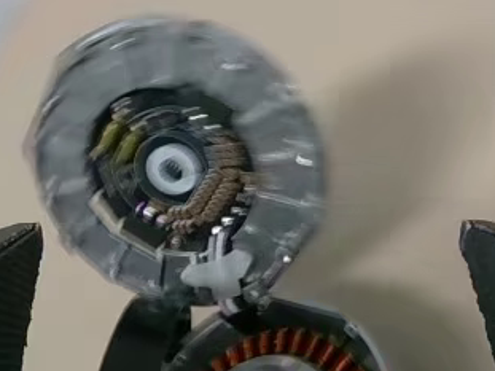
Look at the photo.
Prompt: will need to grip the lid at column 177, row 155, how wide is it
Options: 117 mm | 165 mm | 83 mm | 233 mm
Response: 83 mm

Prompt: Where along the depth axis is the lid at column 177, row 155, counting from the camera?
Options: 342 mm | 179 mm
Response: 179 mm

